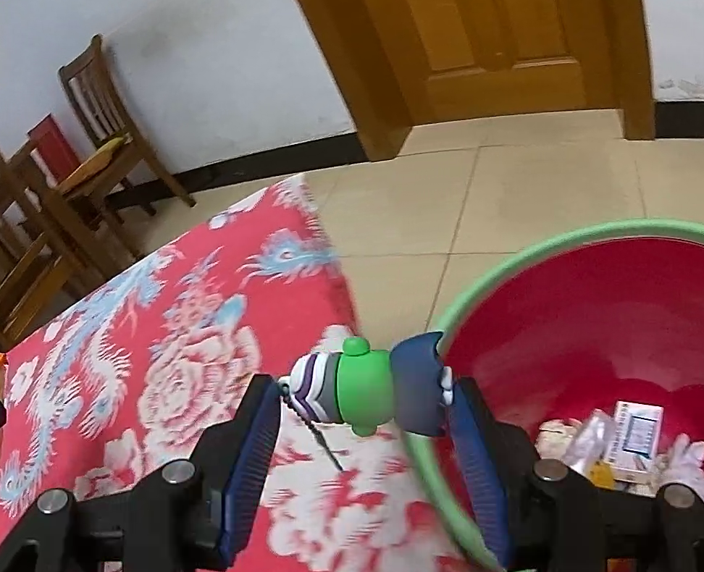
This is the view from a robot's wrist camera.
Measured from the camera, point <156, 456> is 267 mm away.
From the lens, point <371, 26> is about 1351 mm away.
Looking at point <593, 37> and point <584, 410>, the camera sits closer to point <584, 410>.
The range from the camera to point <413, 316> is 1020 mm.
